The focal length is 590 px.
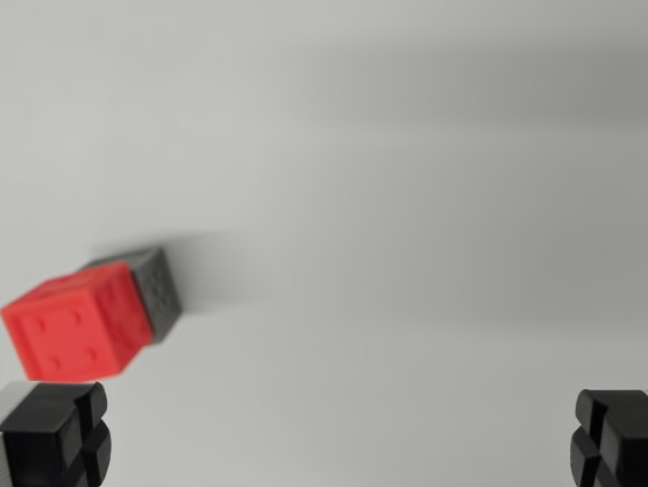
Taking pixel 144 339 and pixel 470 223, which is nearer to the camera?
pixel 144 339

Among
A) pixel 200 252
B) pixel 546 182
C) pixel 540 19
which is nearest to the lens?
pixel 540 19

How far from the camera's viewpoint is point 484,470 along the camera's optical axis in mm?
470

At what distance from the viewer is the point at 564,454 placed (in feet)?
1.516

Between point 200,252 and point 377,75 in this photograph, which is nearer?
point 377,75

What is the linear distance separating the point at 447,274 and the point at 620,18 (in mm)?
204

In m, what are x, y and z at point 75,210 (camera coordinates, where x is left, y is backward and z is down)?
(0.178, -0.433, -0.024)

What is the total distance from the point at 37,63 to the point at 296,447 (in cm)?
33.7

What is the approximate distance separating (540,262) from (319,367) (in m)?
0.183

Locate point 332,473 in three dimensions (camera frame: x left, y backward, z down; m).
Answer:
(-0.007, -0.478, 0.186)

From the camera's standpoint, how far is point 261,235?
1.410ft

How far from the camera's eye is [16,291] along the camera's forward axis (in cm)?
45.2

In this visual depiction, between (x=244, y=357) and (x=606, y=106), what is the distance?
315 millimetres

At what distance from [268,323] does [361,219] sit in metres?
0.106

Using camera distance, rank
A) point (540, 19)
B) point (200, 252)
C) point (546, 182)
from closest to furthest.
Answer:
point (540, 19)
point (546, 182)
point (200, 252)

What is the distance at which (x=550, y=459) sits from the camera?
46.4cm

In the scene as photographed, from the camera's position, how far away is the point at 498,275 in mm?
427

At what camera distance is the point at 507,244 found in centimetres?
42.1

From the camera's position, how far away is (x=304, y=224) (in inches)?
16.76

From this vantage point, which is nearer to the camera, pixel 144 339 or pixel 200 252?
pixel 144 339

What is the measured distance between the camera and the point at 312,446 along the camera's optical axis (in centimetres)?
47.3

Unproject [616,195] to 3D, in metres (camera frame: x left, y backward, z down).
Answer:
(-0.205, -0.407, -0.034)

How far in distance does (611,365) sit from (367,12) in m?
0.313
